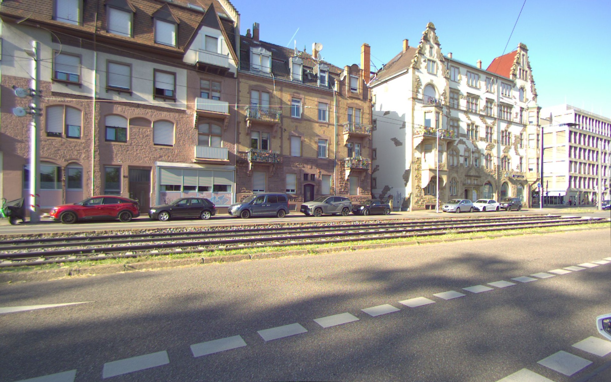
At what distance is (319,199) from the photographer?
2505 cm

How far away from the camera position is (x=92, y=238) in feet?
36.2

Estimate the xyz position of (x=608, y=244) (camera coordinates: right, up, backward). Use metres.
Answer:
(9.23, -1.51, -9.63)

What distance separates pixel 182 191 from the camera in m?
24.3

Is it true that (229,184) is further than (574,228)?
Yes

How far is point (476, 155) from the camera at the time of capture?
43335mm

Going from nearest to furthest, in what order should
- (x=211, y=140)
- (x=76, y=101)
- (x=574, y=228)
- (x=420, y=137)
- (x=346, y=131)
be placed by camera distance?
1. (x=574, y=228)
2. (x=76, y=101)
3. (x=211, y=140)
4. (x=346, y=131)
5. (x=420, y=137)

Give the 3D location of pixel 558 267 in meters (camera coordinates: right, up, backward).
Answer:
(5.20, -1.49, -6.51)

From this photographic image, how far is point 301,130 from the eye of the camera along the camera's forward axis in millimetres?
29499

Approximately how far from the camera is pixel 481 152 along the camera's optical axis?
143ft

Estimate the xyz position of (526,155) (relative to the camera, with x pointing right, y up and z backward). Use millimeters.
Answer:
(34326, 5753, -49263)

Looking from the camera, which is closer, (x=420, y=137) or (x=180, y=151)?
(x=180, y=151)

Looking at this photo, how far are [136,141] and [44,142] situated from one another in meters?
5.22

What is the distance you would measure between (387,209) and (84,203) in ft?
74.5

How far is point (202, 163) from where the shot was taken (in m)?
25.1

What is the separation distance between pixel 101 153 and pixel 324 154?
18.5 meters

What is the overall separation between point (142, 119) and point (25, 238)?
14.7 metres

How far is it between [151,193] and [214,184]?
7.23 meters

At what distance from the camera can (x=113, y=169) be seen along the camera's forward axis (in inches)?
1056

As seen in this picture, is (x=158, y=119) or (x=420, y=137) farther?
(x=420, y=137)

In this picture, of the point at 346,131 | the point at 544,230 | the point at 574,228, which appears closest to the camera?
the point at 544,230

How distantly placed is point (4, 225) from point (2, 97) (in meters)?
9.32

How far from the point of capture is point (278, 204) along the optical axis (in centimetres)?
2303
